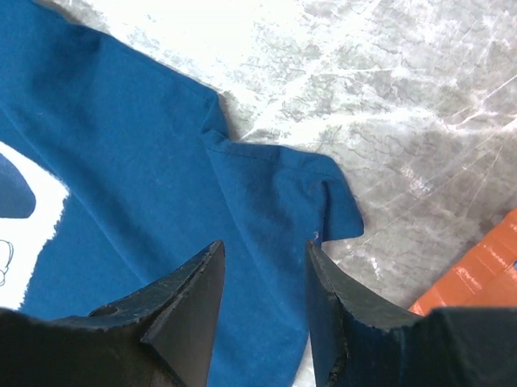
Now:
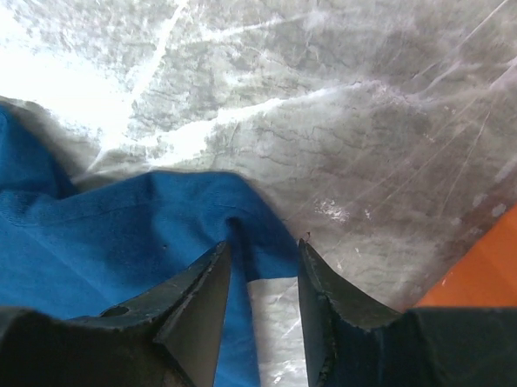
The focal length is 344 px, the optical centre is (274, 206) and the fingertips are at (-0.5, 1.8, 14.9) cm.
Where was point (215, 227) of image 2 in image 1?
[311, 188]
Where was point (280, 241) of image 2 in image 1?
[352, 208]
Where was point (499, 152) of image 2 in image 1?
[509, 176]
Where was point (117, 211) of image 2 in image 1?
[260, 160]
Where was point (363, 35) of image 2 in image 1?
[425, 85]
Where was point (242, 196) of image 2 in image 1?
[333, 171]
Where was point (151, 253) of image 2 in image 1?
[268, 195]
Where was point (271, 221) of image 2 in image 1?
[347, 195]
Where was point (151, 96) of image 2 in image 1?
[295, 100]
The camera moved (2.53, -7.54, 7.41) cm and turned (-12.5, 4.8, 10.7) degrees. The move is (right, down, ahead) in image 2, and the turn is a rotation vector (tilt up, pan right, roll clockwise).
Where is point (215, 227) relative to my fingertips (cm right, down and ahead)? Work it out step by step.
Same point in image 1: (311, 188)
Lens distortion: small
Without the rotation = (311, 188) rotated by (12.5, -4.8, -10.7) degrees = (272, 107)
Disparity in y = 107 - 227 = -120 px
Pixels from centre = 107 - 206 = -99 px
Depth = (focal length × move down - pixels from centre × move ahead) / disparity = (344 × (-7.54) - (-99) × 7.41) / (-120) = (-2593.76 - (-733.59)) / (-120) = -1860.17 / (-120) = 15.5 cm
Right of the camera = (x - centre x) × depth / focal length = (215 - 274) × 15.5 / 344 = -2.7 cm
Down from the camera = (y - centre y) × depth / focal length = (227 - 206) × 15.5 / 344 = 0.9 cm
From the fingertips = (right, down, depth) - fingertips = (-2.7, 0.9, 15.5) - (-0.5, 1.8, 14.9) = (-2.2, -0.9, 0.6) cm
Between the fingers? maybe
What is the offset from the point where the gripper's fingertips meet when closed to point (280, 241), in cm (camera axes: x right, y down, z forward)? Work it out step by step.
Same point in image 1: (352, 208)
Lens distortion: small
Without the rotation = (352, 208) rotated by (12.5, -4.8, -10.7) degrees = (316, 121)
Disparity in y = 121 - 241 = -120 px
Pixels from centre = 121 - 206 = -85 px
Depth = (focal length × move down - pixels from centre × move ahead) / disparity = (344 × (-7.54) - (-85) × 7.41) / (-120) = (-2593.76 - (-629.85)) / (-120) = -1963.91 / (-120) = 16.4 cm
Right of the camera = (x - centre x) × depth / focal length = (280 - 274) × 16.4 / 344 = 0.3 cm
Down from the camera = (y - centre y) × depth / focal length = (241 - 206) × 16.4 / 344 = 1.7 cm
From the fingertips = (right, down, depth) - fingertips = (0.3, 1.7, 16.4) - (-0.5, 1.8, 14.9) = (0.8, -0.1, 1.5) cm
Between the fingers? maybe
